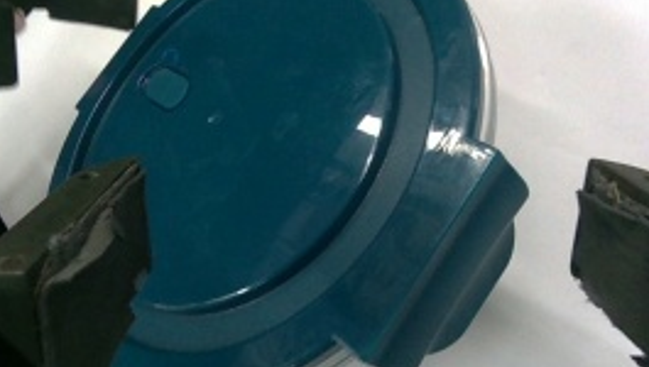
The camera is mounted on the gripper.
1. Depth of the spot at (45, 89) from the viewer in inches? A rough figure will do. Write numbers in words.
fourteen inches
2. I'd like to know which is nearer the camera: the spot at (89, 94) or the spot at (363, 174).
the spot at (363, 174)
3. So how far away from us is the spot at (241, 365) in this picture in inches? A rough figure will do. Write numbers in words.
five inches
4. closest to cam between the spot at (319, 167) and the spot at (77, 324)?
the spot at (77, 324)
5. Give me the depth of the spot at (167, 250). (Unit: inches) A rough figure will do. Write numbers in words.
six inches
